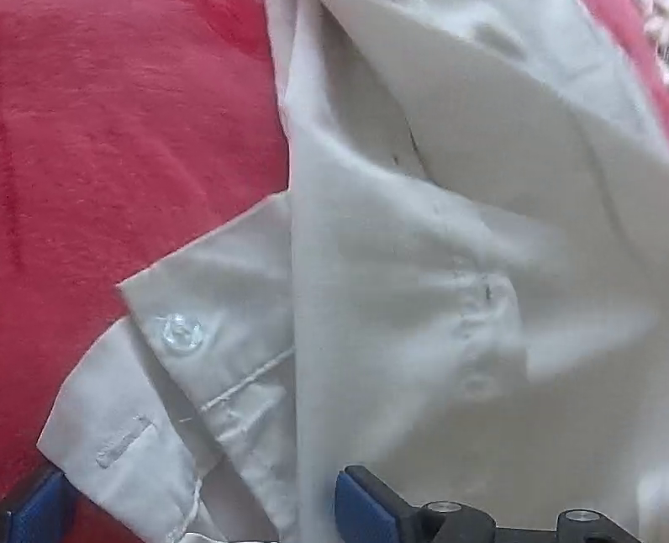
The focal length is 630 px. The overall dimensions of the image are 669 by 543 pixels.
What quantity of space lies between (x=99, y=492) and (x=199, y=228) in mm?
82

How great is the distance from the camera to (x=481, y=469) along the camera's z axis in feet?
0.618

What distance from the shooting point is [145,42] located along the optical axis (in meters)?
0.208

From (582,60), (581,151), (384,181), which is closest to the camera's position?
(384,181)

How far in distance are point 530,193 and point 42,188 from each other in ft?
0.594

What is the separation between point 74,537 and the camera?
0.427ft

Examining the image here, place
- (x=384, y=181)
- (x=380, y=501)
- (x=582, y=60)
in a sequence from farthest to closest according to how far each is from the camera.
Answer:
(x=582, y=60) > (x=384, y=181) > (x=380, y=501)

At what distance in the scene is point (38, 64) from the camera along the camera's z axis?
0.582 feet

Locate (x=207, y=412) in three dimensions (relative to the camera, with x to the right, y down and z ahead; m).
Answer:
(-0.031, 0.035, 0.150)

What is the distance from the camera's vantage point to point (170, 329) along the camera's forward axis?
0.156 m

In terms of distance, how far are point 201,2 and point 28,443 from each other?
0.186m

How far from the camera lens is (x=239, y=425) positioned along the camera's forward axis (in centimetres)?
15.2

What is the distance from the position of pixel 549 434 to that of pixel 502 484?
0.029 metres

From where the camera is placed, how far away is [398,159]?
23.4 cm

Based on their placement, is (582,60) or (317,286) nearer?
(317,286)

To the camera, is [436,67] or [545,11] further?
[545,11]

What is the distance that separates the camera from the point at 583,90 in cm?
38.9

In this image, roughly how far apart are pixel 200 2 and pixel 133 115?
0.079 m

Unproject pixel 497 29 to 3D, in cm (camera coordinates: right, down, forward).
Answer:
(11.1, -15.6, 37.7)

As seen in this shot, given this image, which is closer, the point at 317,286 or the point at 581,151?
the point at 317,286

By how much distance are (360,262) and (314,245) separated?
0.015 m

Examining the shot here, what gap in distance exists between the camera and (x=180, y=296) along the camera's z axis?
0.163m

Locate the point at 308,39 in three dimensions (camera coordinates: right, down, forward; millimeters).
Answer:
(-7, -91, 236)
